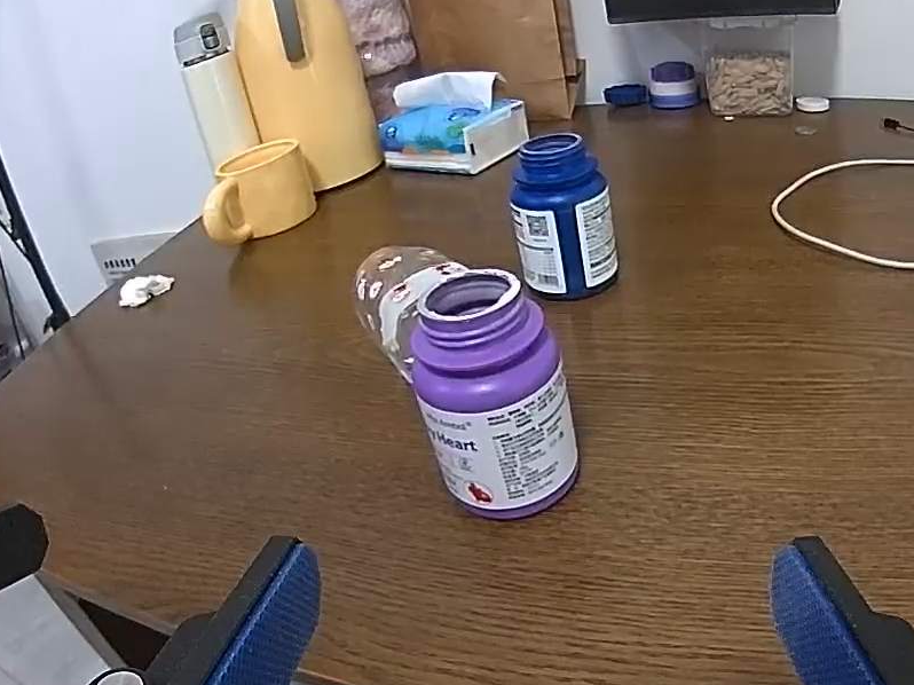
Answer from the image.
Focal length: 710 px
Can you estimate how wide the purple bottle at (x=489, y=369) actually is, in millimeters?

Roughly 58 millimeters

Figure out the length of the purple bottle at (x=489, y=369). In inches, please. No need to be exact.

Roughly 4 inches

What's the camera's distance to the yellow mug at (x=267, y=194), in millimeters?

Roughly 644 millimeters

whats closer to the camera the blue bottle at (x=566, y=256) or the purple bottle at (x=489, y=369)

The purple bottle

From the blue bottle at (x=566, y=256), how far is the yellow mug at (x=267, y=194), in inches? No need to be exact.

Roughly 14 inches

